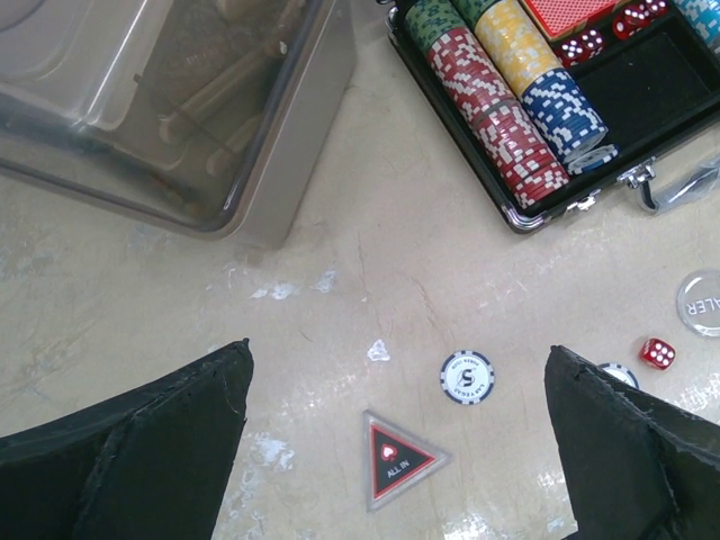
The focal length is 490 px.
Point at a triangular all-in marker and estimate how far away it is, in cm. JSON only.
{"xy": [396, 459], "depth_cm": 35.1}
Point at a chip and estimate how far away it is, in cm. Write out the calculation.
Location: (467, 377)
Edge pixels: (440, 377), (494, 377)
Apparent size = 494 - 440 = 54 px
Actual size ≈ 4.0 cm
Depth = focal length · actual size / apparent size = 490 · 4.0 / 54 = 36.3 cm
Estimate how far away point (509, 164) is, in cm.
34.4
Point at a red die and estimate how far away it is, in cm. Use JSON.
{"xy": [657, 353], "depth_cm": 34.5}
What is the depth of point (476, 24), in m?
0.367
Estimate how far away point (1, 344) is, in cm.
39.1
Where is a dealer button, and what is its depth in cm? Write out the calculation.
Location: (712, 303)
Edge pixels: (712, 270), (712, 338)
Apparent size = 338 - 270 = 68 px
Actual size ≈ 5.1 cm
Depth = focal length · actual size / apparent size = 490 · 5.1 / 68 = 36.8 cm
